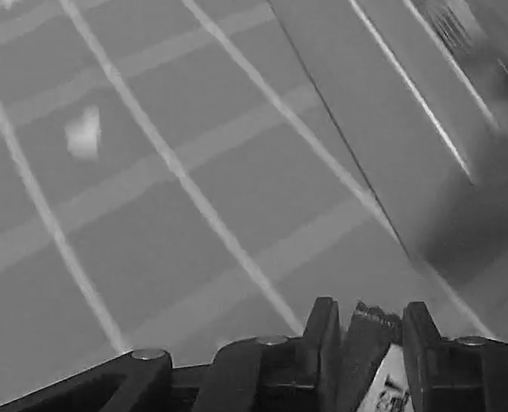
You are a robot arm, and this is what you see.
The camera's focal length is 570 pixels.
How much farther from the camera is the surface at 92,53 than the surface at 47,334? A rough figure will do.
approximately 6 cm
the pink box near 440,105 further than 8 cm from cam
yes
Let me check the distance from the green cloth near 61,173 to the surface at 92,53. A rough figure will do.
approximately 6 cm
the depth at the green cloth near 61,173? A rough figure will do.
approximately 19 cm
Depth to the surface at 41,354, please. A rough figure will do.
approximately 16 cm
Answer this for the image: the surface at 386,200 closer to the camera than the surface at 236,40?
yes
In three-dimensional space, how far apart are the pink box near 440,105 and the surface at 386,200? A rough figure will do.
approximately 5 cm
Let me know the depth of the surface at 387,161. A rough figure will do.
approximately 18 cm
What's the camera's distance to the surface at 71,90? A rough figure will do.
approximately 21 cm
